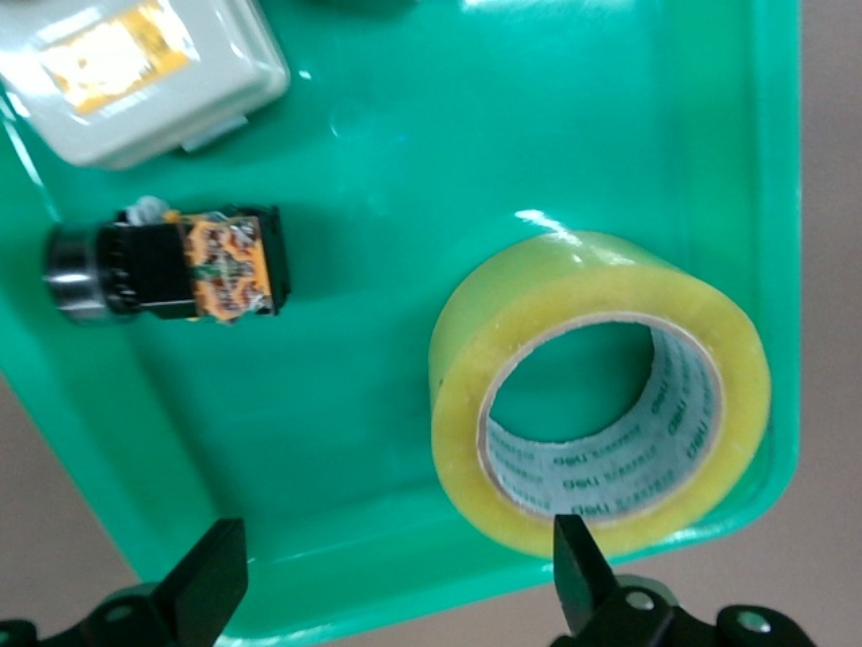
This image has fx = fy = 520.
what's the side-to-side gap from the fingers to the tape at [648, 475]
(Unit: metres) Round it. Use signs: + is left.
-0.09
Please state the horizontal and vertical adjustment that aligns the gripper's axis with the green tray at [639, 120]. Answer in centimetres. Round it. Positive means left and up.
-8, 13
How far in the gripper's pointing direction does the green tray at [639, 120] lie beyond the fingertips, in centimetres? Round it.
2
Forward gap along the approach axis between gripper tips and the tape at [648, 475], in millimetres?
32
